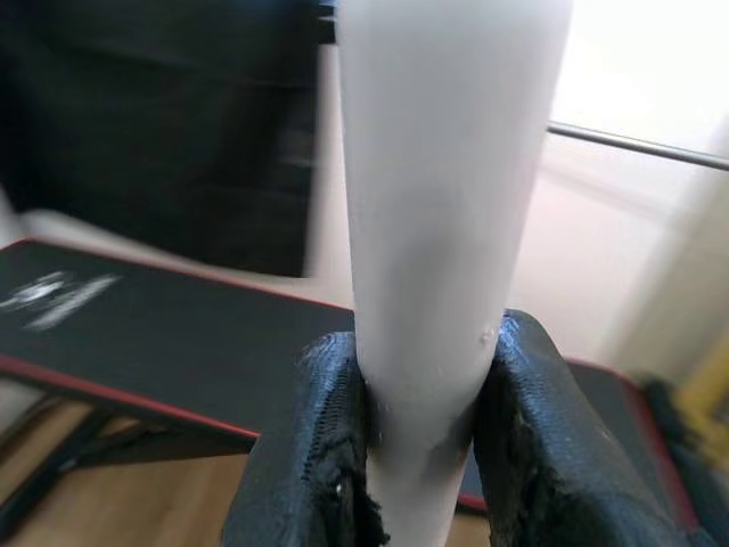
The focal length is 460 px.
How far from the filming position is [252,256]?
36.73 inches

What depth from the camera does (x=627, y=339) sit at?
0.901 metres

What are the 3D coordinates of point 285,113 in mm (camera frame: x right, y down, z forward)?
(-129, -256, 762)

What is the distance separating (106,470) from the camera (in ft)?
2.759

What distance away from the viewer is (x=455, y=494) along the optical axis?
94 millimetres

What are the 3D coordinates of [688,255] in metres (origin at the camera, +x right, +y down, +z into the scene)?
(0.564, -0.020, 0.790)

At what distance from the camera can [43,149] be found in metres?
0.897

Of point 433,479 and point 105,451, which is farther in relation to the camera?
point 105,451

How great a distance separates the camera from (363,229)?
0.198 feet

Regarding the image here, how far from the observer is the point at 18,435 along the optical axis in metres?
0.852

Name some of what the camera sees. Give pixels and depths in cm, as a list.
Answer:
- handle (439,205): 5.5 cm

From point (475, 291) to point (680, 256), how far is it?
91.0 cm

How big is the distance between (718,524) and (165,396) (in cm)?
51.9

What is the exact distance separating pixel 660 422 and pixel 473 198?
0.552 meters

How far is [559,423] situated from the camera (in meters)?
0.060

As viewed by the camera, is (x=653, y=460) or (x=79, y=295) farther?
(x=79, y=295)

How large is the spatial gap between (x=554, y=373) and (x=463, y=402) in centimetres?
1.5

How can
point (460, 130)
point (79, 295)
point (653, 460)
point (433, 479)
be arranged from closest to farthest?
point (460, 130) → point (433, 479) → point (653, 460) → point (79, 295)
